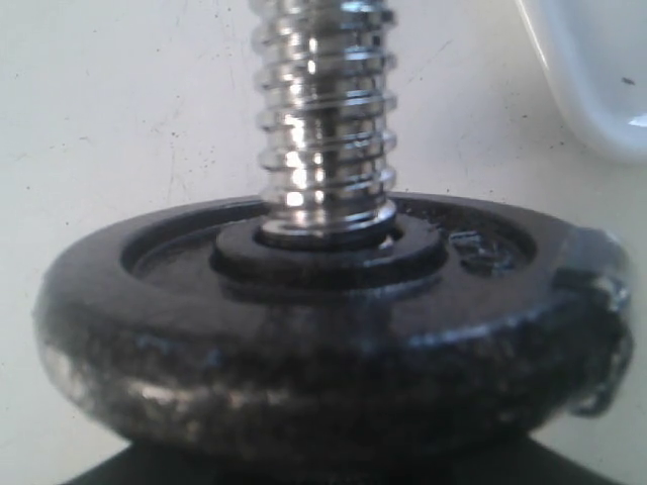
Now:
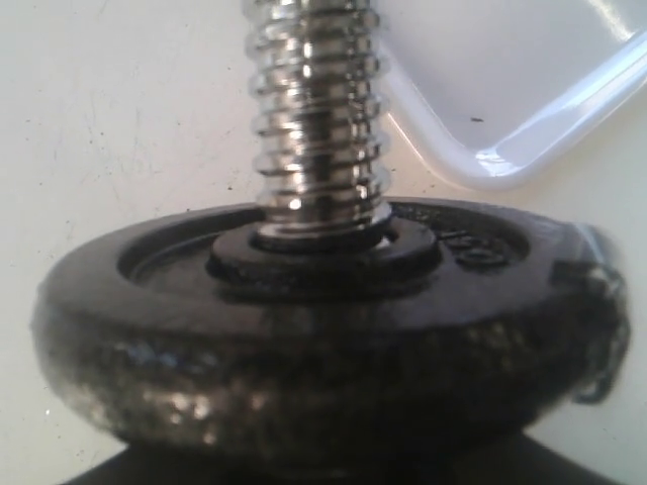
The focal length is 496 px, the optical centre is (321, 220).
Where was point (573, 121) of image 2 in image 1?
out of view
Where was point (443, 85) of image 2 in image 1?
[601, 33]
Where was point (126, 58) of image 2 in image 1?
out of view
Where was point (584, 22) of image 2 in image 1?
out of view
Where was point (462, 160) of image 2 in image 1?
[603, 121]
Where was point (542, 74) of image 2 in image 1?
out of view
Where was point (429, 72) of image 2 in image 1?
[589, 15]
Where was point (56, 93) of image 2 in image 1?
out of view
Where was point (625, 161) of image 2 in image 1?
out of view
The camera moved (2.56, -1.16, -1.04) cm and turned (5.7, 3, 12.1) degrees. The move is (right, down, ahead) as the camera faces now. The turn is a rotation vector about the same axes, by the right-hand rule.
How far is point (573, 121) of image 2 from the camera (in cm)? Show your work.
Same point in image 1: out of view, so can't triangulate
Depth by eye ≈ 19.4 cm
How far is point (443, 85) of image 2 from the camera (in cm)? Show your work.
Same point in image 1: (601, 33)
Lens distortion: small
Without the rotation = (601, 33) rotated by (-5.7, -3, -12.1) degrees = (521, 43)
Shift in x = 521 - 443 = 78 px
Pixels from centre = 521 - 321 = 200 px
Depth = (focal length * move right - pixels from centre * move ahead) / shift = (496 * 2.56 - 200 * (-1.04)) / 78 = (1269.76 - (-208)) / 78 = 1477.76 / 78 = 18.9 cm
